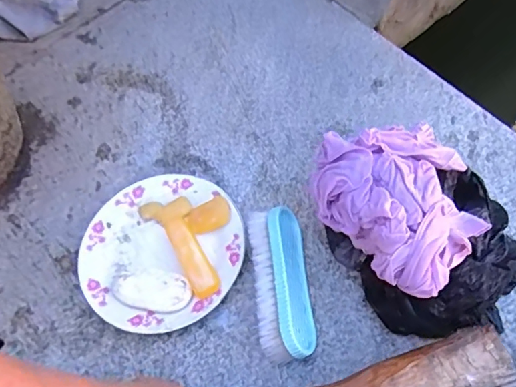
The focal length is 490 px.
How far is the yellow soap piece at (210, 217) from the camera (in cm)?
54.1
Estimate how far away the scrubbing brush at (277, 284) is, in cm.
50.2
